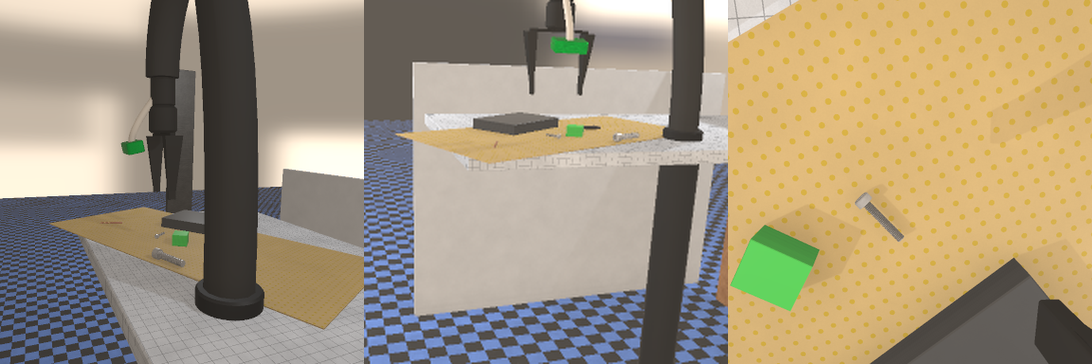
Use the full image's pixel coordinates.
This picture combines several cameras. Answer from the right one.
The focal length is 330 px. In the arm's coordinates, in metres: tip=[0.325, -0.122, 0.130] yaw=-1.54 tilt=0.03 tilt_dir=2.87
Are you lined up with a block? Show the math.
Block: at (775, 267)
Where the gripper would land: (876, 224)
Gap right in the image ~ -0.052 m
Gap up in the image ~ -0.014 m
Image right, in the arm's axes = (cos(yaw), sin(yaw)) = (cos(-1.54), sin(-1.54)) = (0.031, -1.000)
Image up, in the arm's axes = (-sin(yaw), cos(yaw)) = (1.000, 0.031)
Move = gap right * image right + gap up * image up = -0.052 * (0.031, -1.000) + (-0.014) * (1.000, 0.031) = (-0.016, 0.052) m
Goal = tip + move = (0.325, -0.122) + (-0.016, 0.052) = (0.309, -0.070) m
Length of the move = sqrt((-0.016)**2 + 0.052**2) = 0.054 m
Lined up (within 0.02 m)? 0.054 >= 0.02, so no
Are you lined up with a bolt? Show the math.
Bolt: at (878, 216)
Where the gripper would land: (876, 224)
Gap right in the image ~ 0.001 m
Gap up in the image ~ 0.008 m
Image right, in the arm's axes = (cos(yaw), sin(yaw)) = (cos(-1.54), sin(-1.54)) = (0.031, -1.000)
Image up, in the arm's axes = (-sin(yaw), cos(yaw)) = (1.000, 0.031)
Move = gap right * image right + gap up * image up = 0.001 * (0.031, -1.000) + 0.008 * (1.000, 0.031) = (0.008, -0.001) m
Goal = tip + move = (0.325, -0.122) + (0.008, -0.001) = (0.333, -0.123) m
Length of the move = sqrt(0.008**2 + (-0.001)**2) = 0.008 m
Lined up (within 0.02 m)? 0.008 < 0.02, so yes
